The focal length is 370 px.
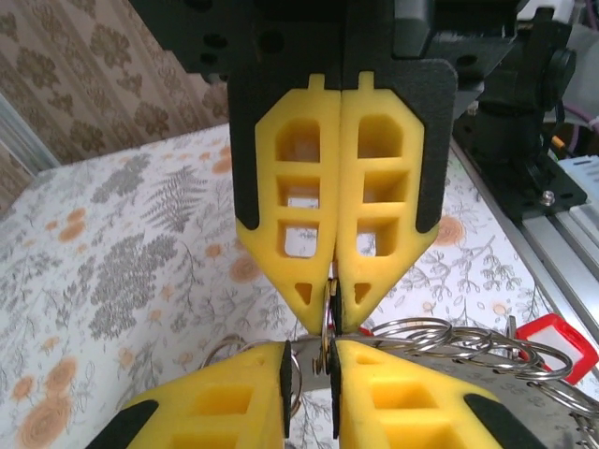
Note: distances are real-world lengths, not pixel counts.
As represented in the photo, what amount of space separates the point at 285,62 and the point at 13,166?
81.6 centimetres

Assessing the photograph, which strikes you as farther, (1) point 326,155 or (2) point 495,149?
(2) point 495,149

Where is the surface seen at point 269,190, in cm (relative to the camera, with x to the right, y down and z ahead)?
(-0.8, -0.9, 9.1)

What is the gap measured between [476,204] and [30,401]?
1.536 feet

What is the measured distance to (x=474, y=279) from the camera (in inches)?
12.31

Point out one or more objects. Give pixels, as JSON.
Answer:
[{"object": "thin keyring", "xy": [325, 323]}, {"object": "red tag", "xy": [557, 341]}]

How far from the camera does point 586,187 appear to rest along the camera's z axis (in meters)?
0.354

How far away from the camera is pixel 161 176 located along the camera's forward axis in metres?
0.569

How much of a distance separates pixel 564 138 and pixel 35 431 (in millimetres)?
607

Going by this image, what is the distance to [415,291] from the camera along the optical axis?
0.318 meters

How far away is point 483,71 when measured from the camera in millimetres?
117

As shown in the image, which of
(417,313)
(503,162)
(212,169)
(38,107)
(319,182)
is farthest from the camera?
(38,107)

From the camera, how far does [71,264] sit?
18.30 inches

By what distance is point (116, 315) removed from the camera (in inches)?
15.07

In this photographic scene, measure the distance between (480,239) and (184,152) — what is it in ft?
1.545

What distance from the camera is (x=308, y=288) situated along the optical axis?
0.099m

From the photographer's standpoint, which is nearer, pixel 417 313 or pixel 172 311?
pixel 417 313

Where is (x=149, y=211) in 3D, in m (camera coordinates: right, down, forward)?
(-0.214, -0.018, 0.508)
